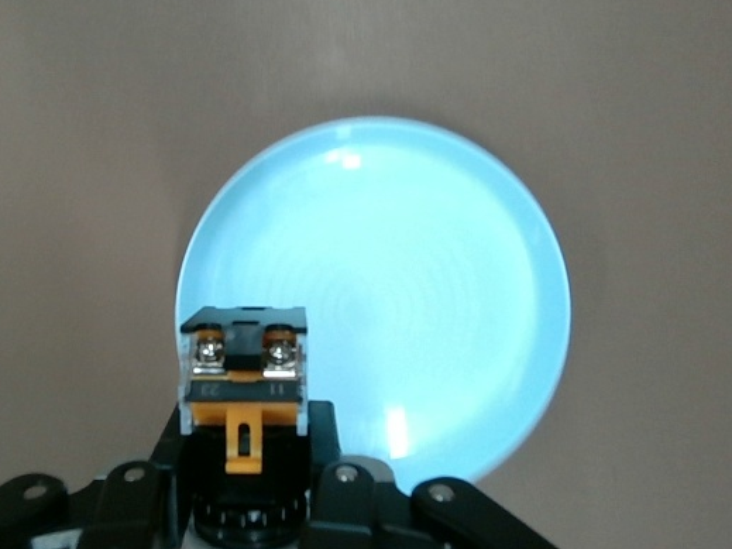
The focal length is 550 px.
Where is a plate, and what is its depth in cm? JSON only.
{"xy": [419, 258], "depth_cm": 26.9}
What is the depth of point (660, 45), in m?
0.26
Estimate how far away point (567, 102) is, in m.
0.26
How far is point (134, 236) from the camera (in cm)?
27.5
